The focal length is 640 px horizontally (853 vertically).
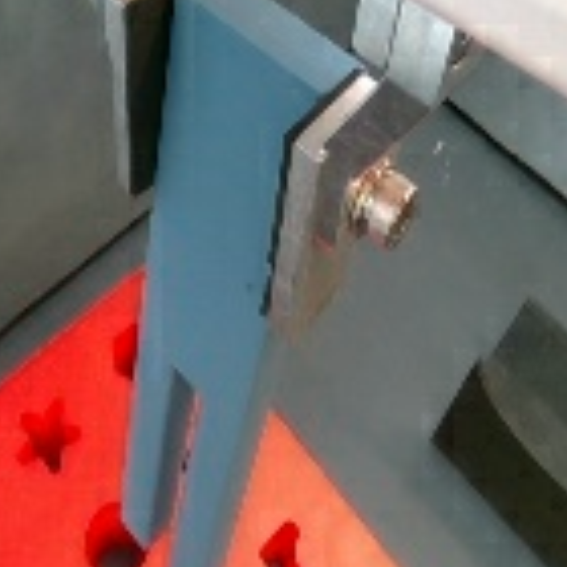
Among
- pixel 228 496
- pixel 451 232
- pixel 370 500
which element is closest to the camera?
pixel 228 496

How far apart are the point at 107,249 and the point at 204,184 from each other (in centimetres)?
36.6

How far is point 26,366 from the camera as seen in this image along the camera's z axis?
1.220ft

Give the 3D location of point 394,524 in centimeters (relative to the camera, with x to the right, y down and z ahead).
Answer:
(7.2, 11.8, 42.0)

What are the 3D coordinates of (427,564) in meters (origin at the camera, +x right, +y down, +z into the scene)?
(0.090, 0.134, 0.410)

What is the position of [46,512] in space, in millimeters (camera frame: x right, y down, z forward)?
(-131, 95, 332)

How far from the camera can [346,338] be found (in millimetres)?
485

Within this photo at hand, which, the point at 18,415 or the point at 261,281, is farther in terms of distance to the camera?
the point at 18,415

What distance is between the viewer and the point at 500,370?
48.2 centimetres

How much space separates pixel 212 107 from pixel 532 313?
39.6 cm

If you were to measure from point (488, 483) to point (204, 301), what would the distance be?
32.8cm

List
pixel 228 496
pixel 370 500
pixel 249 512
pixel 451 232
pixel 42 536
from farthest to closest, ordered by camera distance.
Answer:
pixel 451 232
pixel 370 500
pixel 249 512
pixel 42 536
pixel 228 496

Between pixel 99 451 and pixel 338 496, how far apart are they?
13.9 cm

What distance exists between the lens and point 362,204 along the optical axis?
0.114 m

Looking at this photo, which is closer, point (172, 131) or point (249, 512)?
point (172, 131)

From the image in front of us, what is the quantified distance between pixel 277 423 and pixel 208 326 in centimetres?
23.3

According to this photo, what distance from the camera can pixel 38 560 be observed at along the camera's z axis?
318 millimetres

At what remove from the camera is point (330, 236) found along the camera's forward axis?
0.383 ft

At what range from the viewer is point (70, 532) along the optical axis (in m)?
0.329

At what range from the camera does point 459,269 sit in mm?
538

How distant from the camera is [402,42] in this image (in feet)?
0.344

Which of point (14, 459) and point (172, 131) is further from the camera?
point (14, 459)

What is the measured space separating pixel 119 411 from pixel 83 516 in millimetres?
54
